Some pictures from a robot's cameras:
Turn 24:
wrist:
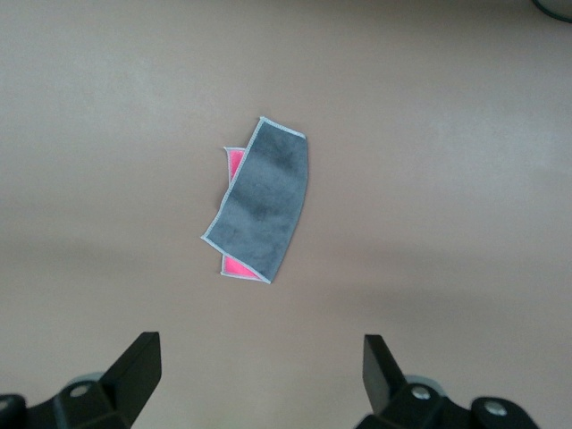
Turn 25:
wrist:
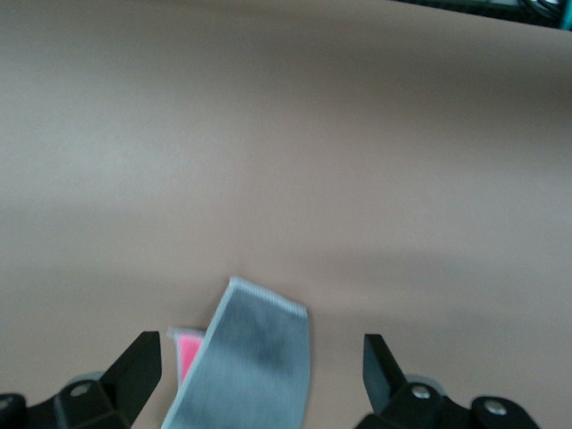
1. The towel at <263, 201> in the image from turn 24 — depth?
56.6 cm
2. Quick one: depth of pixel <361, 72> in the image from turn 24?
54.2 cm
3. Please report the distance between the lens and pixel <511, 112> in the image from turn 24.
55.3 cm
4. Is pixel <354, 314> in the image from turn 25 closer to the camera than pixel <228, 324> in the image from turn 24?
yes
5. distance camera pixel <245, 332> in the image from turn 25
32.6 cm
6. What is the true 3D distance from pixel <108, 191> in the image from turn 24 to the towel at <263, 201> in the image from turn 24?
25.5 cm
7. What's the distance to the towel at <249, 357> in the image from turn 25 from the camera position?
32.5 cm
